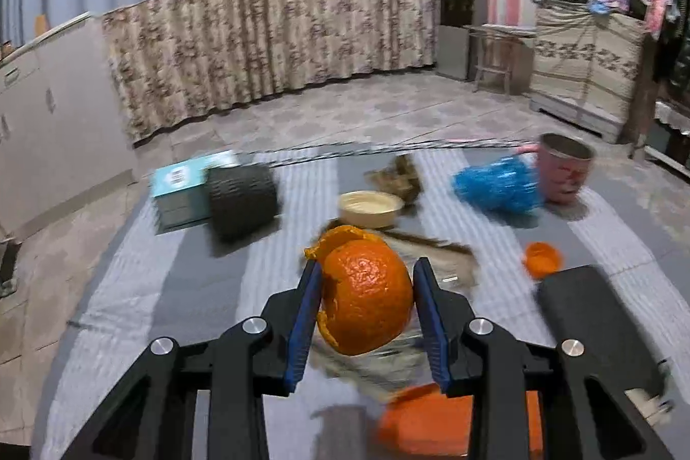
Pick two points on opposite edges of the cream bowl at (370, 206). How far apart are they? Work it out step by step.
True span ~ 6.3 cm
Opposite edges: (338, 209), (402, 209)
Span in the image = 402 - 338 = 64 px
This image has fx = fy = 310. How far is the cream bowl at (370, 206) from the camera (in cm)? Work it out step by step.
Distance = focal length * true span / span in the image = 310 * 6.3 / 64 = 30.5 cm
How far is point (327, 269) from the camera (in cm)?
11.3
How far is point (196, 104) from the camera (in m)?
1.921
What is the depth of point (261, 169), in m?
0.310
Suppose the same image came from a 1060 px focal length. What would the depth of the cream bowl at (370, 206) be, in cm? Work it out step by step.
Distance = focal length * true span / span in the image = 1060 * 6.3 / 64 = 104.3 cm
